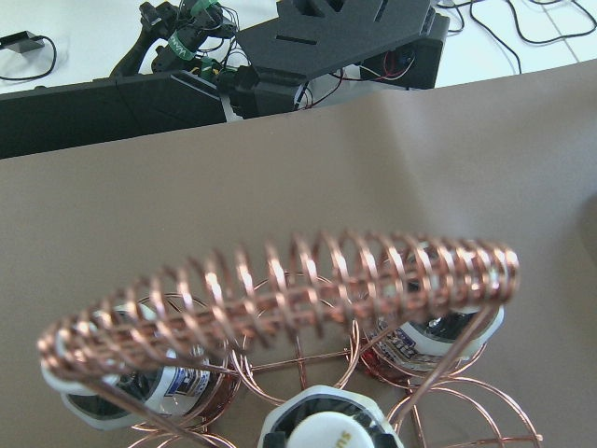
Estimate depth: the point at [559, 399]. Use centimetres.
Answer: 36.2 cm.
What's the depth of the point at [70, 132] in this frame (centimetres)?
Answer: 52.8 cm.
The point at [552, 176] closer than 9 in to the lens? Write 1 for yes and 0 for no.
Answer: 0
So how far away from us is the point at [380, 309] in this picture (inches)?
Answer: 3.6 in.
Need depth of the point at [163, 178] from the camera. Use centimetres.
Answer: 47.7 cm.
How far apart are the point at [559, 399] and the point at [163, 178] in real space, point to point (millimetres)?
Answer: 432 mm.
